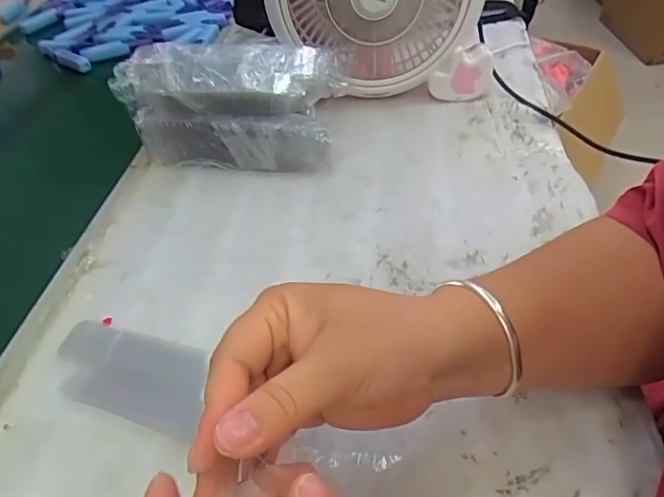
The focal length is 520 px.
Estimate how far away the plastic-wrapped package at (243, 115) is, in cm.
49.6
